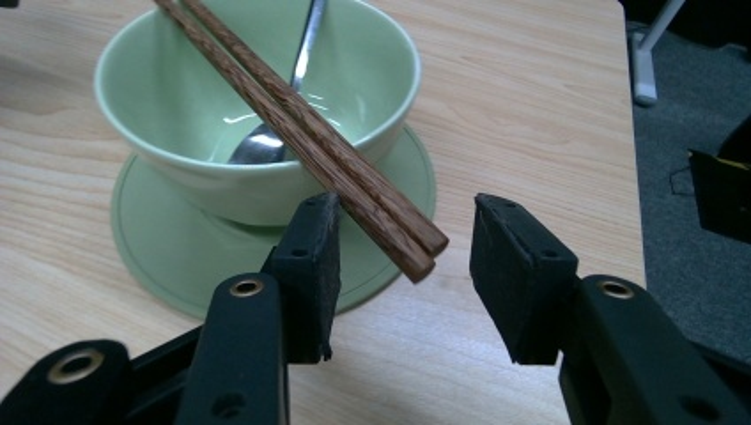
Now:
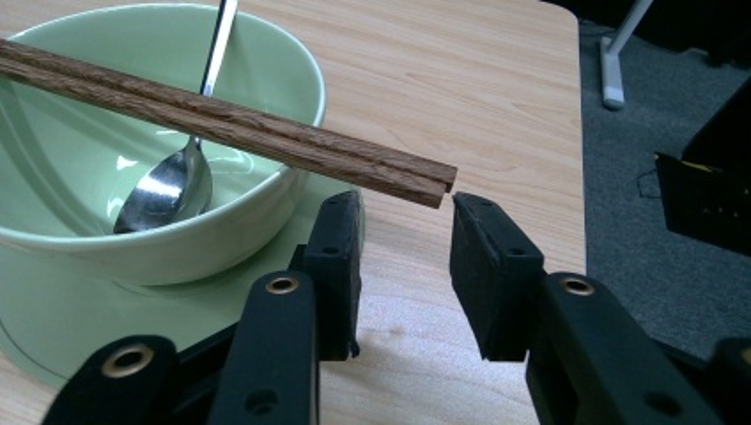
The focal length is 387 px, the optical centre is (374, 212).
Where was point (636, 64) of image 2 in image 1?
[670, 60]
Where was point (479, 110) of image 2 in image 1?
[532, 90]
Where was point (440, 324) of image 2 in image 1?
hidden
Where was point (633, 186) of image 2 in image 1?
[665, 184]
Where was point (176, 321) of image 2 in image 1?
hidden
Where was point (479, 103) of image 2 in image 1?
[532, 84]
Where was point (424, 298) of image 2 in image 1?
hidden
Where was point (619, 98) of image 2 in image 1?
[651, 94]
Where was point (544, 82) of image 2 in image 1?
[593, 65]
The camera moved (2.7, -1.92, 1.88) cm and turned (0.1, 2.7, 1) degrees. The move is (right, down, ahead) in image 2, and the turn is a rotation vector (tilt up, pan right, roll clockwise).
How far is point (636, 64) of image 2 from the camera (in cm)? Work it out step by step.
In image 1: (670, 60)
Lens distortion: small
With the camera's turn undone = (670, 60) rotated by (-0.1, -2.7, -1) degrees = (639, 61)
Disparity in x = 639 − 636 = 3 px, too small to triangulate
Depth ≈ 156.9 cm
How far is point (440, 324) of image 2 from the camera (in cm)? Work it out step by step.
In image 1: hidden, so can't triangulate
Depth ≈ 16.2 cm
